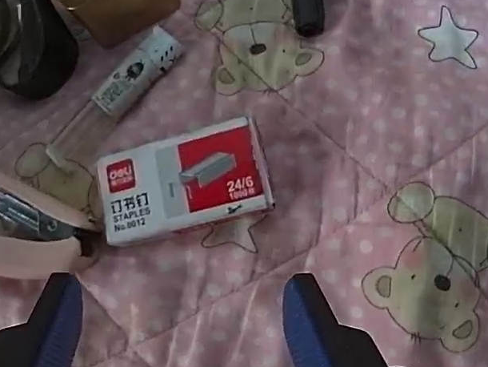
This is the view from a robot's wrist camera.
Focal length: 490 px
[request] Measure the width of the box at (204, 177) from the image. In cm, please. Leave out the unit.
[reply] 3.7
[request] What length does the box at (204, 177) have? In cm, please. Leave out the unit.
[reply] 7.0
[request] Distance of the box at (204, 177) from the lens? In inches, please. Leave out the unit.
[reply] 7.7
